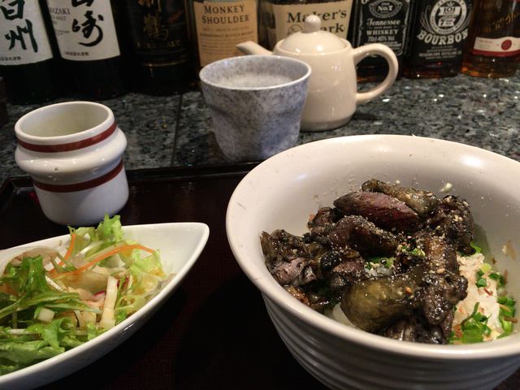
what's the real distance the teapot lid at [312, 39] to the small ceramic cup at [73, 160]
Measure in centimeters. Format: JSON
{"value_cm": 24.7}
What's the actual width across the small ceramic cup at [73, 160]? Measure in centimeters. Format: JSON
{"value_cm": 7.5}
will need to grip the gray speckled cup at [255, 103], how wide is it
Measure in centimeters. Format: JSON
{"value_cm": 9.3}
